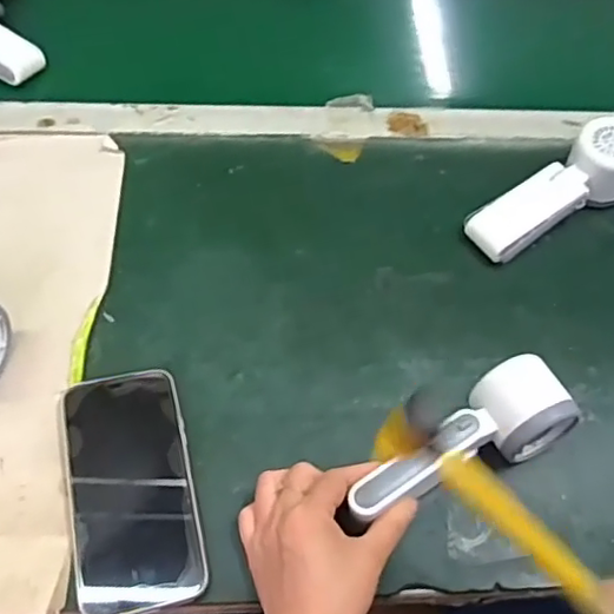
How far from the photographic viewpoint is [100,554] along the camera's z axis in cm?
42.0

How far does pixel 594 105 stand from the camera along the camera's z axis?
68.12 inches

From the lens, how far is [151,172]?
24.17 inches

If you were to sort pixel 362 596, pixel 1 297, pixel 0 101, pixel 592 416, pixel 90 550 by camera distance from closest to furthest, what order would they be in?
pixel 362 596, pixel 90 550, pixel 592 416, pixel 1 297, pixel 0 101

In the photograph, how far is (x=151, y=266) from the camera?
561 mm

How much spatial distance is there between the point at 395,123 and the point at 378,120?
0.02m

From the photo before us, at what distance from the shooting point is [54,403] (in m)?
0.48

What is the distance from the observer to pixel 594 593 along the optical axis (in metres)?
0.32

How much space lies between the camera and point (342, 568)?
382 millimetres

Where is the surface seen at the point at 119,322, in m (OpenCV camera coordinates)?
(-0.140, 0.012, 0.530)

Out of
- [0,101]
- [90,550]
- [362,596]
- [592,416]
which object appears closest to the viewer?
[362,596]

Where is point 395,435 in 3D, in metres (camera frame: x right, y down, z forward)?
(0.047, 0.068, 0.360)

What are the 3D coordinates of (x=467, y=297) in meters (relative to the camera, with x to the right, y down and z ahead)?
(0.129, -0.007, 0.551)

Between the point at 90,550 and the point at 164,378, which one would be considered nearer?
the point at 90,550

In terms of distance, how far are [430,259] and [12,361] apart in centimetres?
32.7

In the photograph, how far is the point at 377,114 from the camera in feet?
2.16

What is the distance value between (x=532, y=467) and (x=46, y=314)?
1.218ft

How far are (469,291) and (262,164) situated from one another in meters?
0.21

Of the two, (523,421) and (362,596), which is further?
(523,421)

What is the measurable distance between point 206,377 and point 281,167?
0.707 ft

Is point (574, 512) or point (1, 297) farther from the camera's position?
point (1, 297)

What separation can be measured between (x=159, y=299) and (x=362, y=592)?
0.27m

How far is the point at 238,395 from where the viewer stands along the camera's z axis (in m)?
0.49
